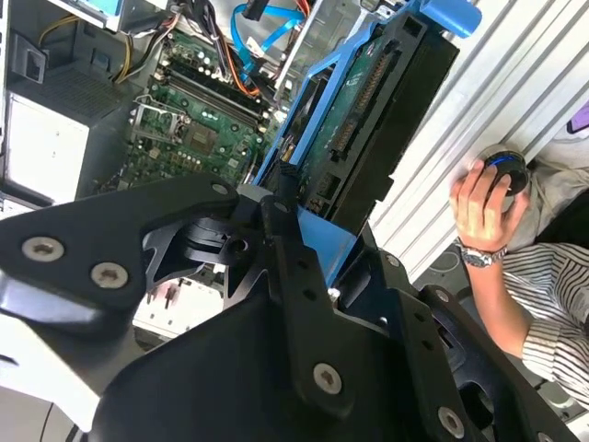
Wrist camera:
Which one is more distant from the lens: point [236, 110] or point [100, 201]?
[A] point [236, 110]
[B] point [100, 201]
A
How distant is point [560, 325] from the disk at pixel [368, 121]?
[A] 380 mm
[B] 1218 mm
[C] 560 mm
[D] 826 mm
D
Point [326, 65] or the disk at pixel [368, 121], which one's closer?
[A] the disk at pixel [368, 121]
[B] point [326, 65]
A
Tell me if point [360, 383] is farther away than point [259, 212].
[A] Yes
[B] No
B
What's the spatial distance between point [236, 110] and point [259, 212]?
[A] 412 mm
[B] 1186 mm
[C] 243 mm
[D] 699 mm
A
